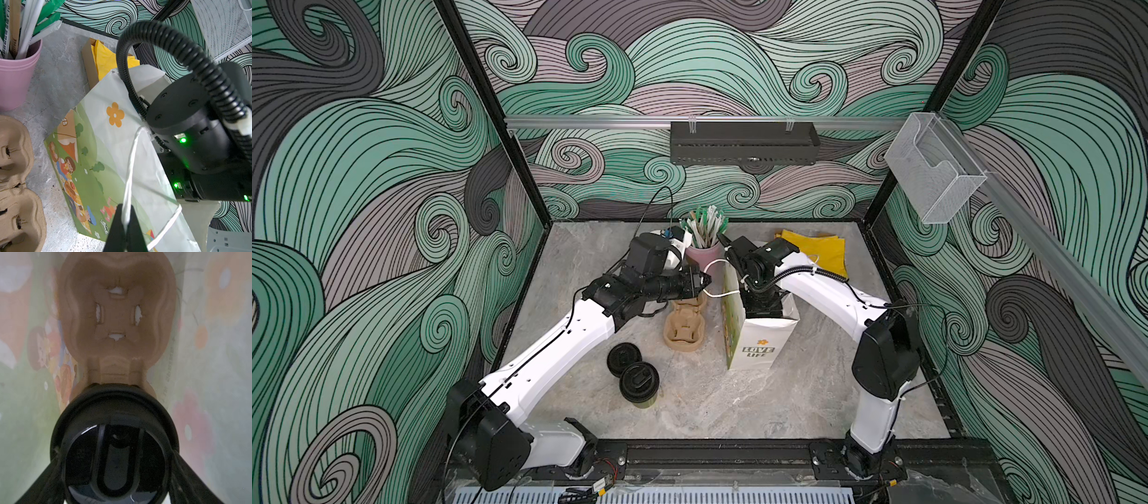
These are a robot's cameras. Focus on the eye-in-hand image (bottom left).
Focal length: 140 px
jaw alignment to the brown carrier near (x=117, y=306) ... right by 0 centimetres, up by 8 centimetres
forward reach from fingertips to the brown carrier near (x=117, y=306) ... 10 centimetres
